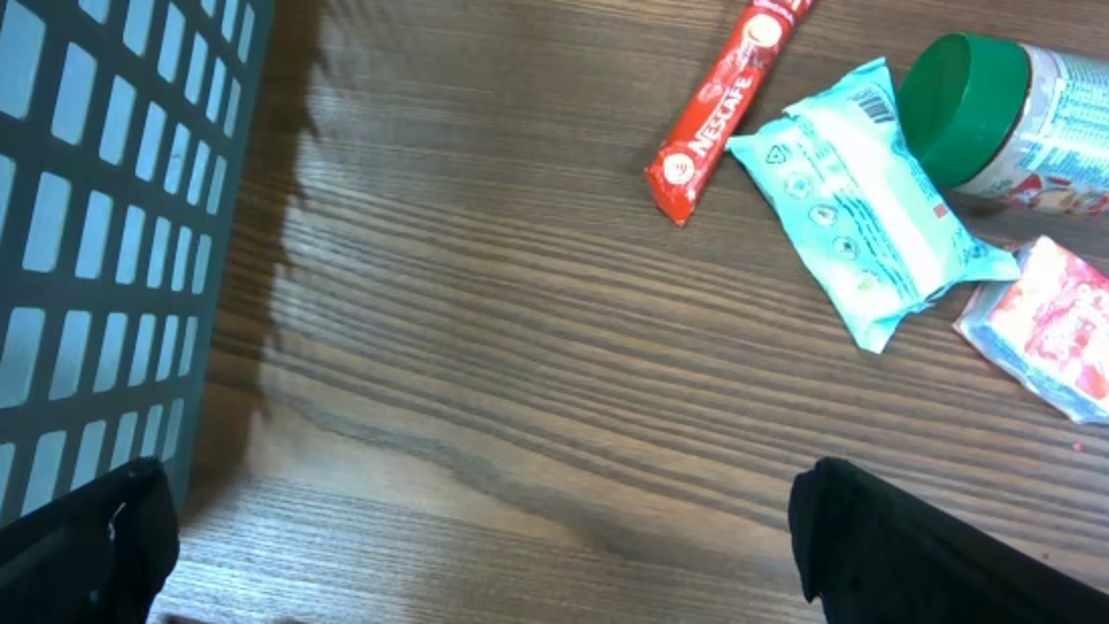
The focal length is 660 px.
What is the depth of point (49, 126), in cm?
17.0
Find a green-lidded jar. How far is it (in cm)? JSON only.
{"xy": [1019, 112], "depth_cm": 26.5}
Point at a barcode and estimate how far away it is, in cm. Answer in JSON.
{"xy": [869, 99], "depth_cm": 30.1}
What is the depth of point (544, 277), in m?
0.33
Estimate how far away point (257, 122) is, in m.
0.35
